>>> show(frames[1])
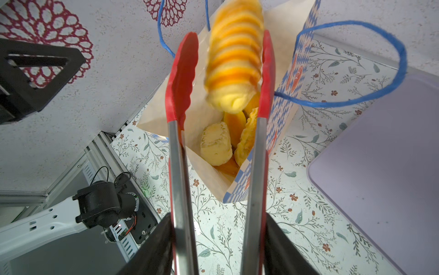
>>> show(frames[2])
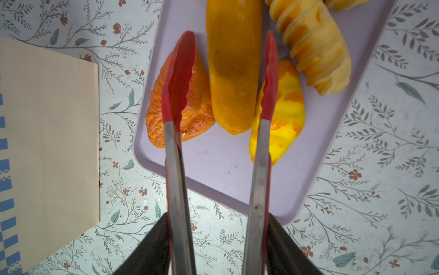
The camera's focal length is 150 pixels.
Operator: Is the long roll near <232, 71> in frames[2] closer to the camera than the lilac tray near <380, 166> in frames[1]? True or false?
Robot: True.
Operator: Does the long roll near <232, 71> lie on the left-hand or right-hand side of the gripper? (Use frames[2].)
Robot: Right.
